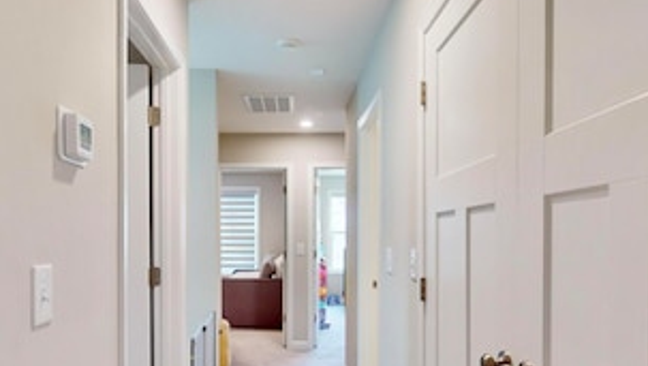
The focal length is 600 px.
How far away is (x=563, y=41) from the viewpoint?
1.19 m

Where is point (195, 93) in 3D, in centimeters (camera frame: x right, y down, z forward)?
(-87, -59, 406)

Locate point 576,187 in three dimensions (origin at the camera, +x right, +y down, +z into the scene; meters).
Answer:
(0.44, 0.01, 1.11)

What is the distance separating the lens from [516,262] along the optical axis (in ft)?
4.50

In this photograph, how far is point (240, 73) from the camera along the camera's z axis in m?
4.12

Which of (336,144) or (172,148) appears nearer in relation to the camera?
(172,148)

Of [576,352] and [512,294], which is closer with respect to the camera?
[576,352]

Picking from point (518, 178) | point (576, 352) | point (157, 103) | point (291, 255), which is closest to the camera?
point (576, 352)

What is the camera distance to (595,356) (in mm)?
1029

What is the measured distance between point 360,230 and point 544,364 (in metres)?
3.13

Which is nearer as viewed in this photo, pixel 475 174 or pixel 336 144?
pixel 475 174

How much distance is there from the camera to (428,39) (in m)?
2.23

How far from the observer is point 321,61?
387 cm

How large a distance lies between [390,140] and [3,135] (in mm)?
2149

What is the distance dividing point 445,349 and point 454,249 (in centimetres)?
34

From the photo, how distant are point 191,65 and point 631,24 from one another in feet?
10.6

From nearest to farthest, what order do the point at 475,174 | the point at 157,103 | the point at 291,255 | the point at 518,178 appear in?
the point at 518,178, the point at 475,174, the point at 157,103, the point at 291,255

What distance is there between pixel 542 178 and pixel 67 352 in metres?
1.07

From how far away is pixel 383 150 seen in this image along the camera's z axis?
3.17 m

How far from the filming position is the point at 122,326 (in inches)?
65.9

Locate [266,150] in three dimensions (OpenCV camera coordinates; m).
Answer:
(-0.62, -0.31, 6.29)

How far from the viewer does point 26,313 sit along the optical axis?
1087mm

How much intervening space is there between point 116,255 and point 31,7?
0.75 m
